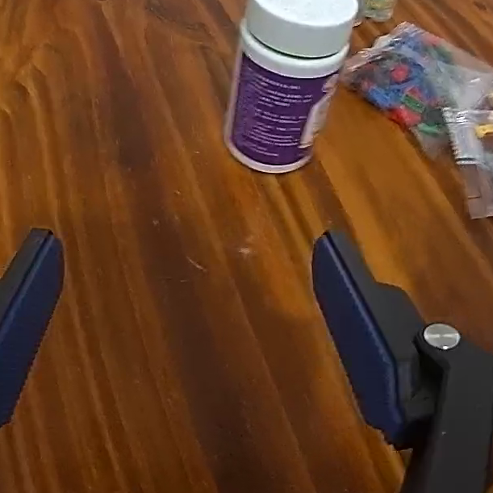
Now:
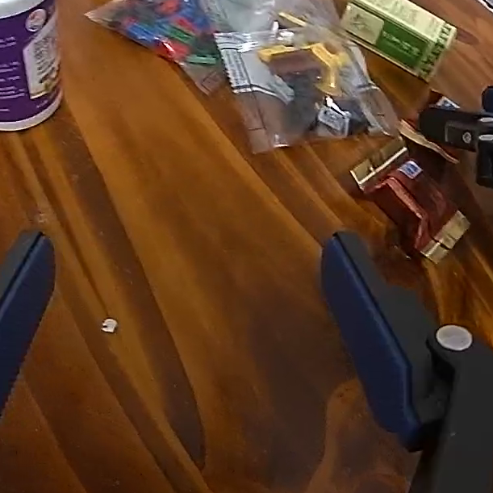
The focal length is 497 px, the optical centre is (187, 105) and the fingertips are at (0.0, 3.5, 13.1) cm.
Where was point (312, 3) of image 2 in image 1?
out of view
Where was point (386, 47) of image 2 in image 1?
out of view
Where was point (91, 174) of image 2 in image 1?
[343, 223]
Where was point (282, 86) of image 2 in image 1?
out of view
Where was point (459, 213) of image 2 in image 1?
out of view
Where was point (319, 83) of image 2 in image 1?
out of view
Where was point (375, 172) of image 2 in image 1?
out of view
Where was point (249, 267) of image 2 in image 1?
[465, 319]
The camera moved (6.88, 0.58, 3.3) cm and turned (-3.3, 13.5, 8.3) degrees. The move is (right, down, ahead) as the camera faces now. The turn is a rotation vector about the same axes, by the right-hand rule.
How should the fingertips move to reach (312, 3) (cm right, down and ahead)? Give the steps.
Match in image 1: out of view, so can't triangulate
Depth ~ 30.6 cm
Right of the camera ~ 8.0 cm
Down from the camera ~ -6.5 cm
From the fingertips = (right, down, depth) - fingertips = (8.0, -6.5, 30.6) - (0.0, 3.5, 13.1) = (8.0, -10.0, 17.5) cm
Between the fingers? no
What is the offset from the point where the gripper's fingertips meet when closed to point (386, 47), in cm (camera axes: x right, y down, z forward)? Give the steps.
Match in image 1: out of view, so can't triangulate
Depth ~ 29.6 cm
Right of the camera ~ 12.6 cm
Down from the camera ~ -3.7 cm
From the fingertips = (right, down, depth) - fingertips = (12.6, -3.7, 29.6) - (0.0, 3.5, 13.1) = (12.6, -7.2, 16.5) cm
Between the fingers? no
